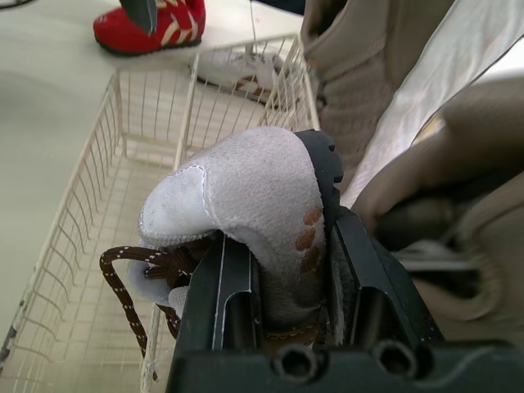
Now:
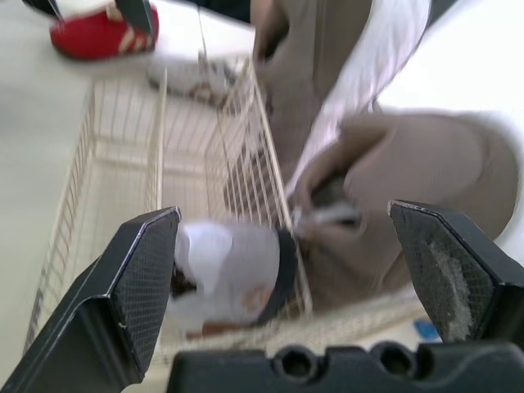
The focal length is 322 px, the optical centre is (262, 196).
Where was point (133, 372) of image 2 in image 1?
on the gripper
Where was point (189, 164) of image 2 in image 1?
hidden
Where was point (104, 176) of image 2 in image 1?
[131, 178]
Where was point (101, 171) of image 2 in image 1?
[128, 172]
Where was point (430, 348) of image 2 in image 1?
on the gripper
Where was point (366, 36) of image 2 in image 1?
out of view
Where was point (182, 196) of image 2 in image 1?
hidden
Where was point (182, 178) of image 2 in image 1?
hidden
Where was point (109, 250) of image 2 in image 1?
on the gripper
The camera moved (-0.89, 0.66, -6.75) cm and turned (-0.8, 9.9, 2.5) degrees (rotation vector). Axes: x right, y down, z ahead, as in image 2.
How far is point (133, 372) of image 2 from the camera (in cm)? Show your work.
Match in image 1: it moves with the camera, so can't triangulate
Estimated depth ≈ 7.0 cm
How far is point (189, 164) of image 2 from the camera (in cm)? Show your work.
Match in image 1: hidden, so can't triangulate
Estimated depth ≈ 43.2 cm
